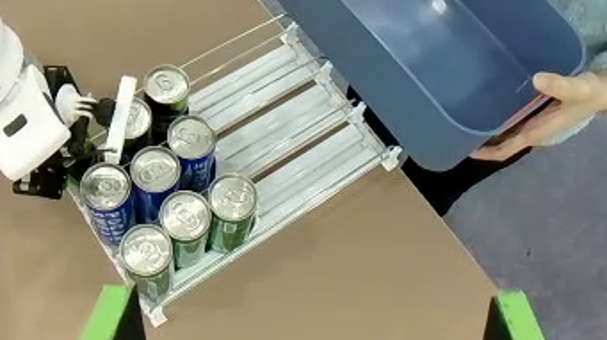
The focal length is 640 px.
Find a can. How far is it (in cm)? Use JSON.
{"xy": [184, 216], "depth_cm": 62.6}
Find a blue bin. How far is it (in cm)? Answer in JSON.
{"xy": [440, 34], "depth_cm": 69.5}
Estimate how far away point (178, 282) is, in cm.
72.6
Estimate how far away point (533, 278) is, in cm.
178.7
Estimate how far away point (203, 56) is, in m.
0.88
